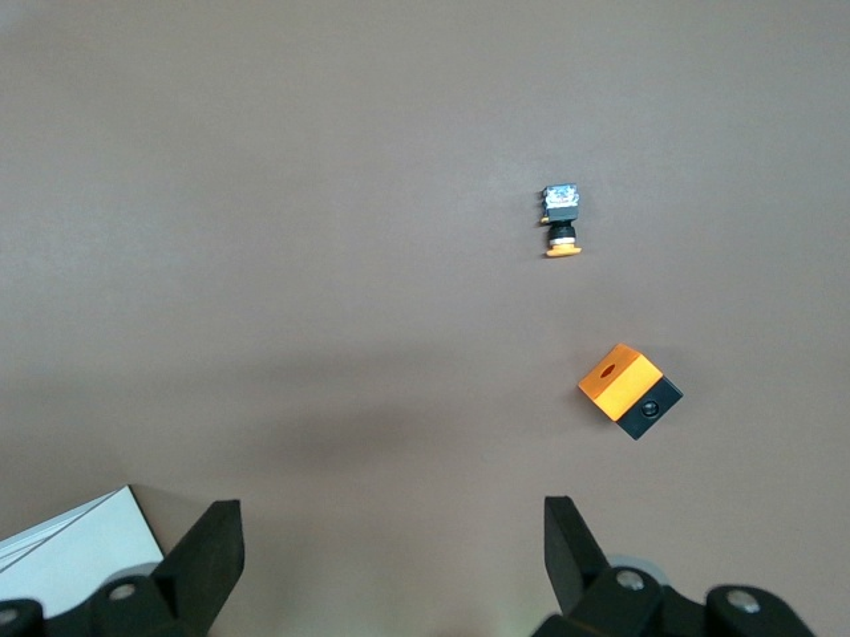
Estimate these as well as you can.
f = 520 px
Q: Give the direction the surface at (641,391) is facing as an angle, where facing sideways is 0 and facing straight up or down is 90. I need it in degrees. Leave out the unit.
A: 88
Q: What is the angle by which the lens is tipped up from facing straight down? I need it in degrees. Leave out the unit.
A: 8
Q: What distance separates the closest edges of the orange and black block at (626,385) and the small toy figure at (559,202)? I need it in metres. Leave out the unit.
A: 0.114
